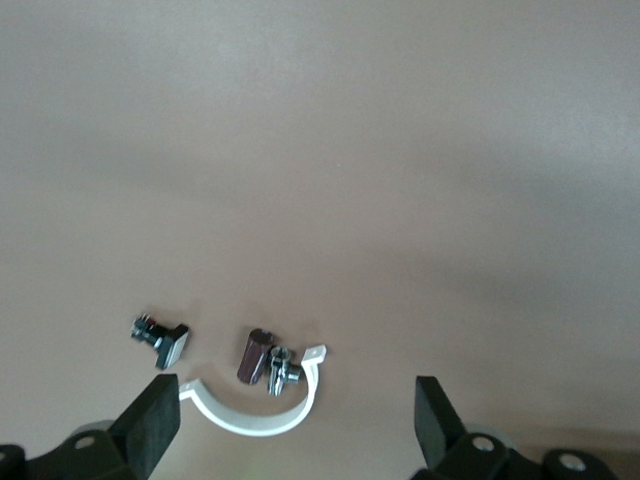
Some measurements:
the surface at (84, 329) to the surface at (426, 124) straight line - 18.6 inches.
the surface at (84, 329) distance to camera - 19.8 inches.
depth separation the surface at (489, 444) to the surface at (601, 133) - 10.1 inches.
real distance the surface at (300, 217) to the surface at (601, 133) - 11.4 inches.
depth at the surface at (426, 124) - 14.7 inches.
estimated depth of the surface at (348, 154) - 15.4 inches.
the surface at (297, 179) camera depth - 16.0 inches.
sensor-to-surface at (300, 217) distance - 16.5 inches.
